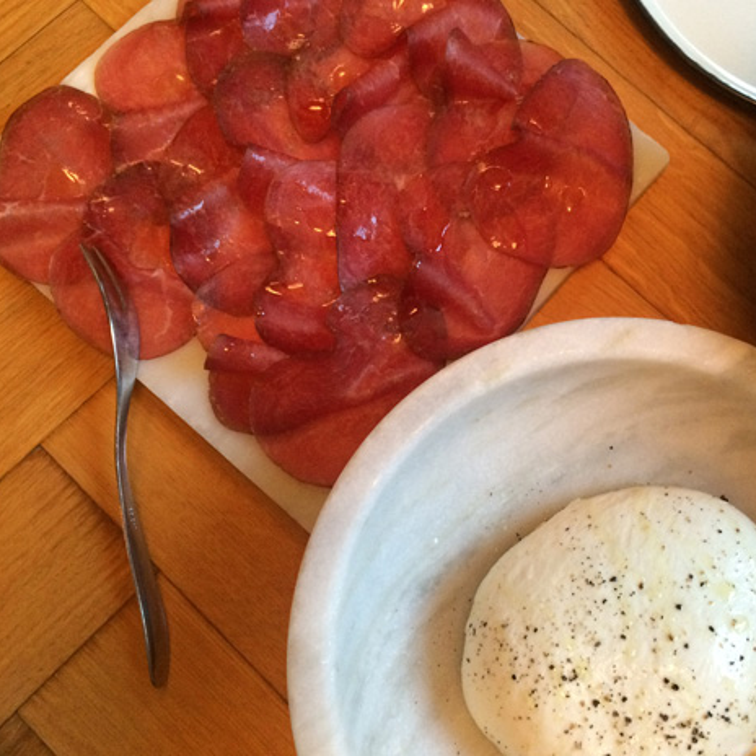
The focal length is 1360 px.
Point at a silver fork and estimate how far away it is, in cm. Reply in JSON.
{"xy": [131, 515], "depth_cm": 56.9}
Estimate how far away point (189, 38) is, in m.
0.60
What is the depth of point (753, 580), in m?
0.48
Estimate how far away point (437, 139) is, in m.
0.58
